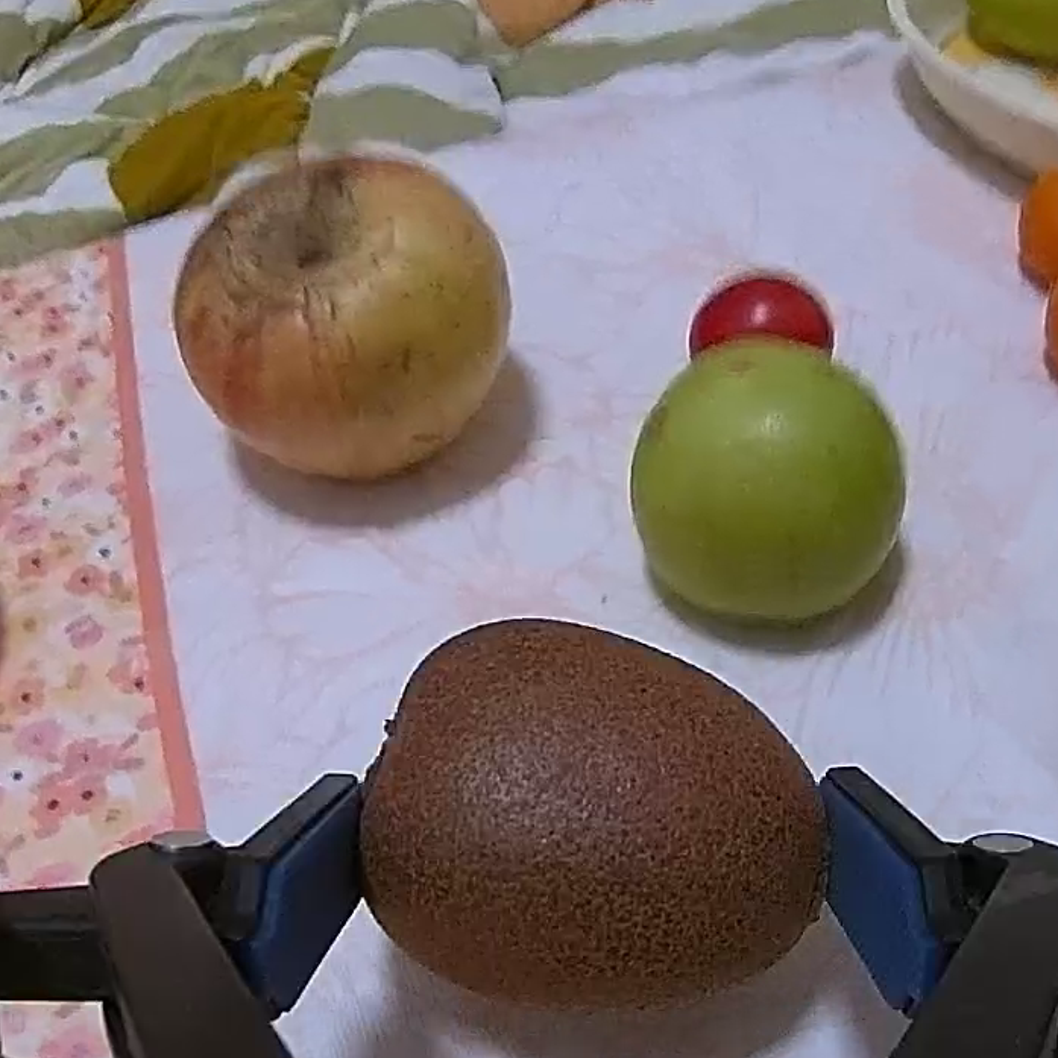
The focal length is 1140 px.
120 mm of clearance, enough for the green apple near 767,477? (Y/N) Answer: Y.
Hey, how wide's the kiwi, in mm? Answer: The kiwi: about 59 mm.
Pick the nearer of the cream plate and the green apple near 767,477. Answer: I'd say the green apple.
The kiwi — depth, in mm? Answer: Maybe 130 mm.
